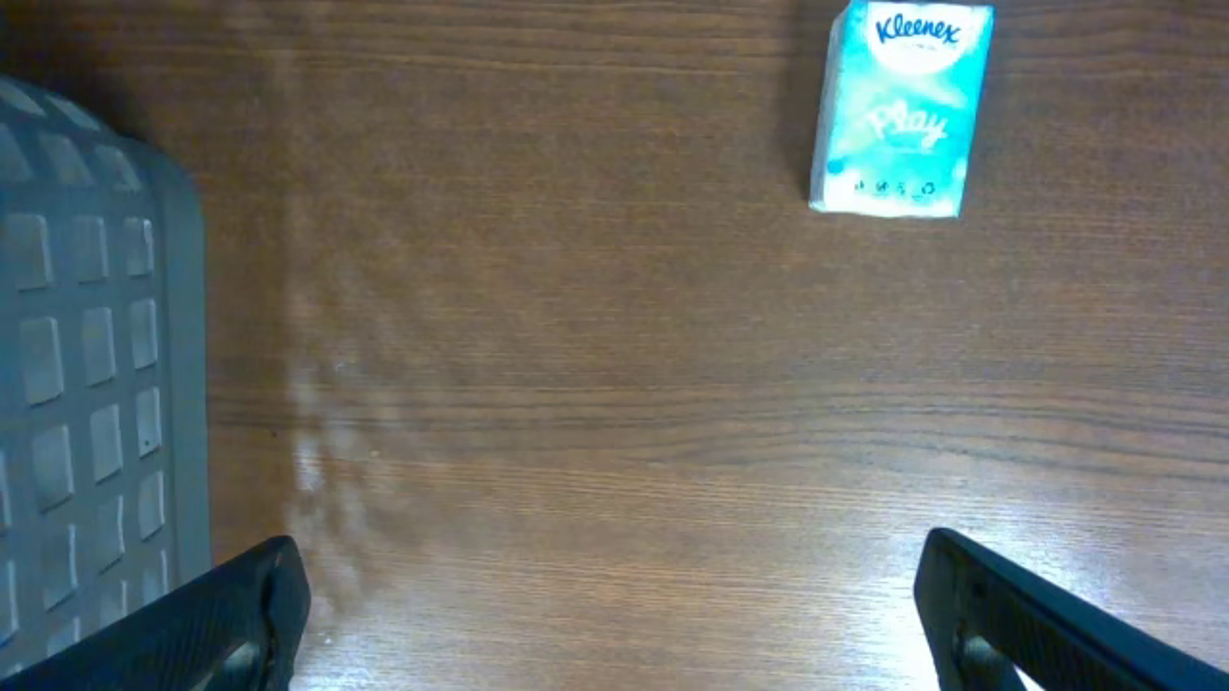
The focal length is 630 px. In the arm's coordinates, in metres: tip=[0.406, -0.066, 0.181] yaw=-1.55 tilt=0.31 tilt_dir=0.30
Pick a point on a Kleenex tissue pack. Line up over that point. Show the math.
Kleenex tissue pack: pixel (911, 48)
Going straight down, the gripper lands at: (651, 354)
Error right in the picture ≈ 0.093 m
Error up in the picture ≈ 0.121 m
Picture right, in the arm's axes = (cos(yaw), sin(yaw)) = (cos(-1.55), sin(-1.55)) = (0.021, -1.000)
Picture up, in the arm's axes = (-sin(yaw), cos(yaw)) = (1.000, 0.021)
Move = error right · picture right + error up · picture up = 0.093 · (0.021, -1.000) + 0.121 · (1.000, 0.021) = (0.123, -0.090) m
New position = tip + move = (0.406, -0.066) + (0.123, -0.090) = (0.529, -0.156) m
Distance to move = √(0.123² + (-0.090)²) = 0.152 m
Lined up before the move (within 0.02 m)? 0.152 ≥ 0.02, so no
